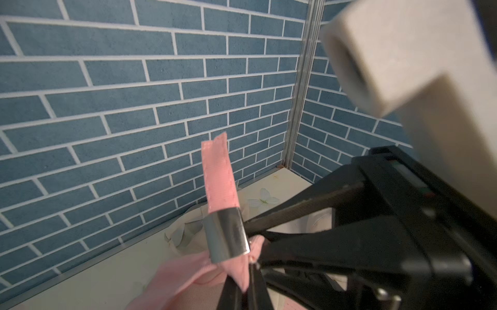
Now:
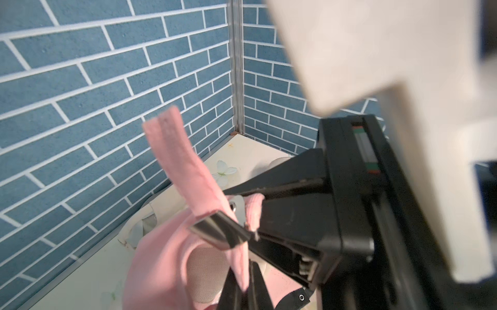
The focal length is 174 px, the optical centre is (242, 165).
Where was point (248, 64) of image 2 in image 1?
[308, 106]
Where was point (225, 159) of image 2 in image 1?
[268, 188]
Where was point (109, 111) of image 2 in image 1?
[188, 122]
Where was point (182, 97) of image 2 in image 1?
[244, 123]
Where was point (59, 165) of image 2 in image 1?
[140, 156]
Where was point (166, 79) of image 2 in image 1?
[236, 106]
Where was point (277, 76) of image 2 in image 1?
[337, 120]
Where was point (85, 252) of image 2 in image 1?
[130, 239]
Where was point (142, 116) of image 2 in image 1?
[209, 132]
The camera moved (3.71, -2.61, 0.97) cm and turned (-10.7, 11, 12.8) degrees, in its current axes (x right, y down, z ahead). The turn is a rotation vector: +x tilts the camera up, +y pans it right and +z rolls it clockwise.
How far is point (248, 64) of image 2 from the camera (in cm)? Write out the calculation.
Match in image 1: (308, 106)
Lens distortion: small, but non-square pixels can throw off triangulation
Depth: about 59.6 cm
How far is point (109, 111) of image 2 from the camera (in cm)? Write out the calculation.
Match in image 1: (188, 122)
Lens distortion: small
Corrected for the turn = (188, 122) rotated by (10.7, -11, -12.8) degrees = (130, 99)
Shift in x = 130 - 109 = 21 px
Pixels from centre = 130 - 242 = -112 px
Depth = (focal length * move right - pixels from centre * move ahead) / shift = (174 * 3.71 - (-112) * 0.97) / 21 = (645.54 - (-108.64)) / 21 = 754.18 / 21 = 35.9 cm
